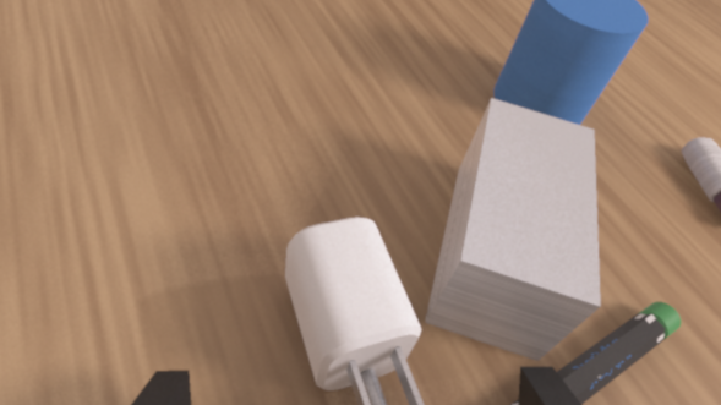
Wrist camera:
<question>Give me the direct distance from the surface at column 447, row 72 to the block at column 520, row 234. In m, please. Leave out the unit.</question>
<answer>0.133</answer>
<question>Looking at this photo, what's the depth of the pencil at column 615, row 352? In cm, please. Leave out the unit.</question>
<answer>15.5</answer>
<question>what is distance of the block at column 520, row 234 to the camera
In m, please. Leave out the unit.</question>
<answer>0.142</answer>
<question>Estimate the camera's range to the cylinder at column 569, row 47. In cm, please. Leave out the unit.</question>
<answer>19.9</answer>
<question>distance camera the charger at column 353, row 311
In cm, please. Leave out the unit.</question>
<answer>12.5</answer>
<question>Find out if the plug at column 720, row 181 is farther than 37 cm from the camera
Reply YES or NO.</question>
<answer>NO</answer>
